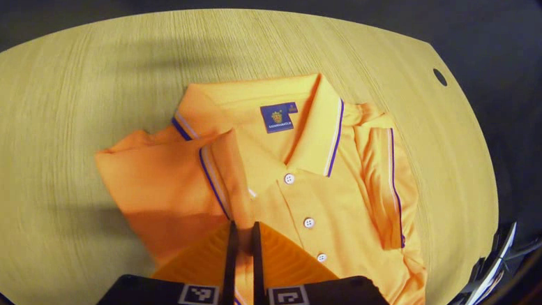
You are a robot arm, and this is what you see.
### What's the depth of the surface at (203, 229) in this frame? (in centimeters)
15.0

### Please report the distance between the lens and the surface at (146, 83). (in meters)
0.188

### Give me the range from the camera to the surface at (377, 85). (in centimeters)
29.2

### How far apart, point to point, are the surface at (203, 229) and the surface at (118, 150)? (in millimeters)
102

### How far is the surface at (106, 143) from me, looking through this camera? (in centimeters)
16.0

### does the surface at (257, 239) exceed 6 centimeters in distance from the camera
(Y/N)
Y

